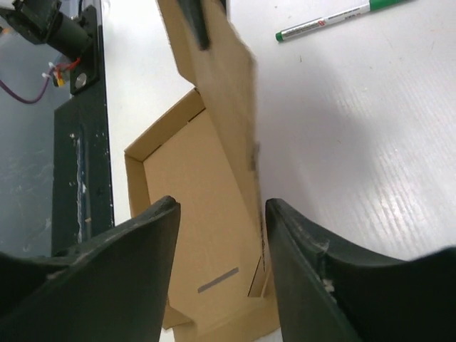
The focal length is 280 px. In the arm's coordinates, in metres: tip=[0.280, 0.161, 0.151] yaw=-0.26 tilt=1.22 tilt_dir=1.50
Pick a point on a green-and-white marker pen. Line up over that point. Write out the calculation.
Green-and-white marker pen: pixel (347, 14)
Where the gripper would land: (290, 227)
Offset right in the picture: about 0.078 m
Offset up in the picture: about 0.215 m
Picture right, in the arm's axes = (cos(yaw), sin(yaw)) = (cos(-0.26), sin(-0.26)) = (0.966, -0.257)
Picture up, in the arm's axes = (-sin(yaw), cos(yaw)) = (0.257, 0.966)
Move = offset right * picture right + offset up * picture up = 0.078 * (0.966, -0.257) + 0.215 * (0.257, 0.966) = (0.131, 0.188) m
New position = tip + move = (0.280, 0.161) + (0.131, 0.188) = (0.411, 0.349) m
Length of the move = sqrt(0.131^2 + 0.188^2) = 0.229 m
Lined up to begin with (within 0.02 m)? 0.229 >= 0.02, so no
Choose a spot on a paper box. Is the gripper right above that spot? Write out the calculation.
Paper box: pixel (195, 157)
Where the gripper would land: (290, 227)
Offset right in the picture: about -0.113 m
Offset up in the picture: about 0.090 m
Picture right, in the arm's axes = (cos(yaw), sin(yaw)) = (cos(-0.26), sin(-0.26)) = (0.966, -0.257)
Picture up, in the arm's axes = (-sin(yaw), cos(yaw)) = (0.257, 0.966)
Move = offset right * picture right + offset up * picture up = -0.113 * (0.966, -0.257) + 0.090 * (0.257, 0.966) = (-0.086, 0.116) m
New position = tip + move = (0.280, 0.161) + (-0.086, 0.116) = (0.194, 0.277) m
Length of the move = sqrt((-0.086)^2 + 0.116^2) = 0.144 m
Lined up (within 0.02 m)? 0.144 >= 0.02, so no
